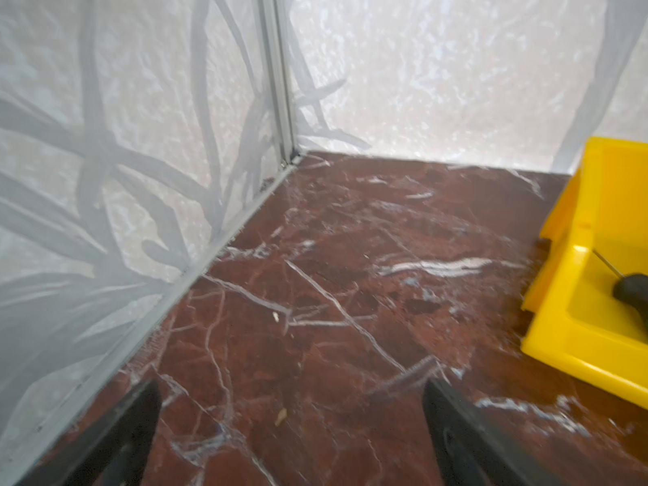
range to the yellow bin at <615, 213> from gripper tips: 318 mm.
